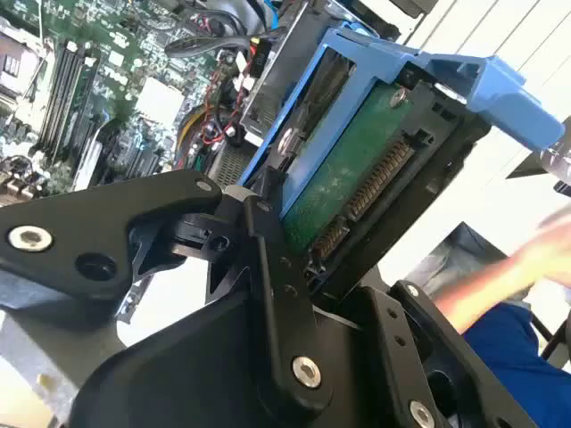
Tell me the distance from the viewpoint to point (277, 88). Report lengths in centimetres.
28.2 centimetres.
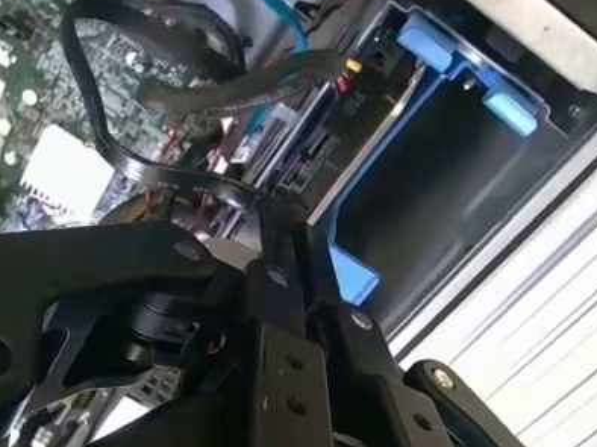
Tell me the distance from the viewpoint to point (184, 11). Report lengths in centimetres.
30.4 centimetres.
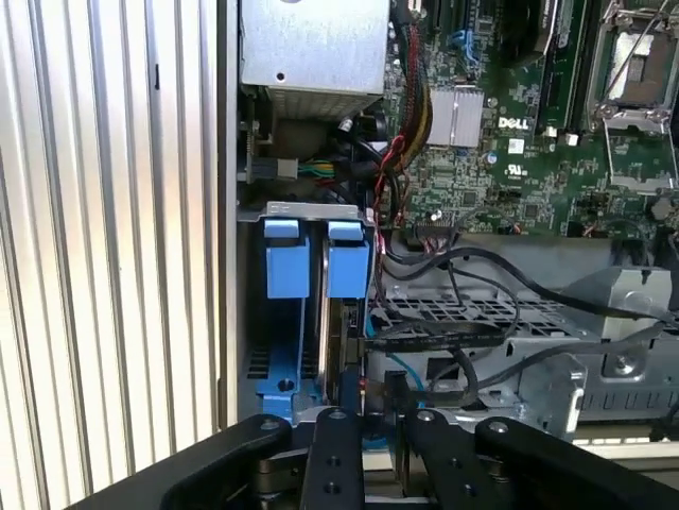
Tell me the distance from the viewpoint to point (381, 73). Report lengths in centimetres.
18.4 centimetres.
